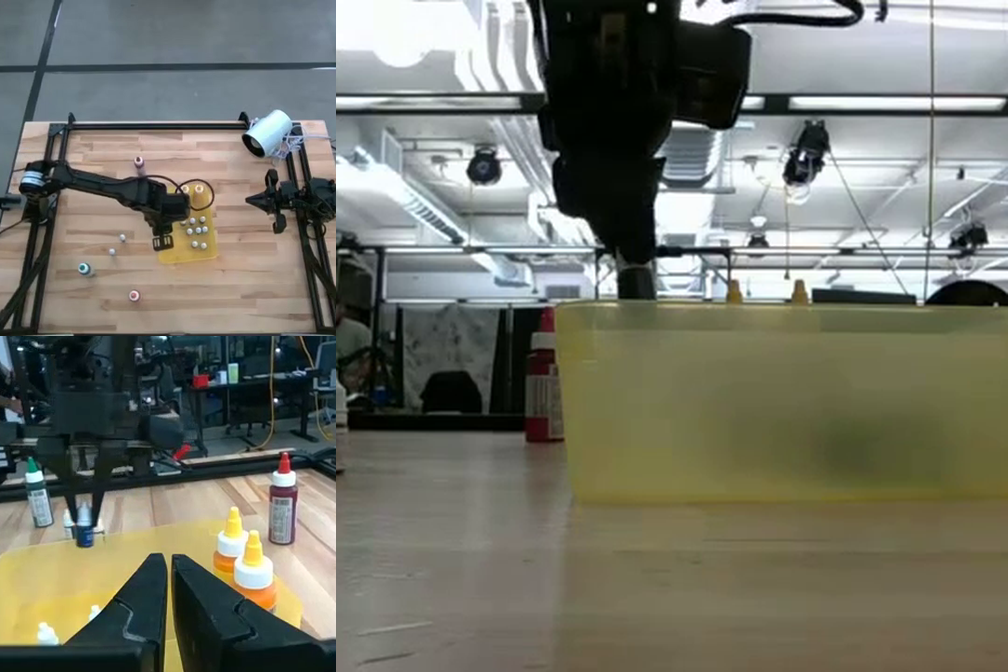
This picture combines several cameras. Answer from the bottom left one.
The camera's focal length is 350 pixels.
How big is the maroon bottle located at [282, 501] along its longest side (m)? A rough figure will do.
0.12
Range to the maroon bottle located at [282, 501] (m)? A rough figure will do.
0.45
